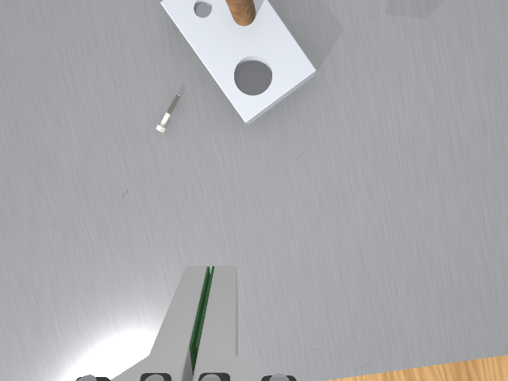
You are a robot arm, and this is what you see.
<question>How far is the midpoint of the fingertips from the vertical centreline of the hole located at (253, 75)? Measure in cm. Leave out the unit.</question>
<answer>8.6</answer>
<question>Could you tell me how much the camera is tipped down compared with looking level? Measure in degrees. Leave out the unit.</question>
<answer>81</answer>
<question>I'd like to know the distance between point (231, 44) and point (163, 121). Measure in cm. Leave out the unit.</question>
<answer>5.6</answer>
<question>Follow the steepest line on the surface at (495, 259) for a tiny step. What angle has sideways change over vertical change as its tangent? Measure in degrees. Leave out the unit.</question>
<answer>90</answer>
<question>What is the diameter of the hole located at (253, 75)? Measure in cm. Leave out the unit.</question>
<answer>2.0</answer>
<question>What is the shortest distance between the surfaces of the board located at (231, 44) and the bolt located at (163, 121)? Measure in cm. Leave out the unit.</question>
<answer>2.1</answer>
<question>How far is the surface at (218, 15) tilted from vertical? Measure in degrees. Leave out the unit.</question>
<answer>90</answer>
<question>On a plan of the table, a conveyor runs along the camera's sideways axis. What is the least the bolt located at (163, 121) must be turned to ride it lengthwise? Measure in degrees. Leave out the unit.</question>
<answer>59</answer>
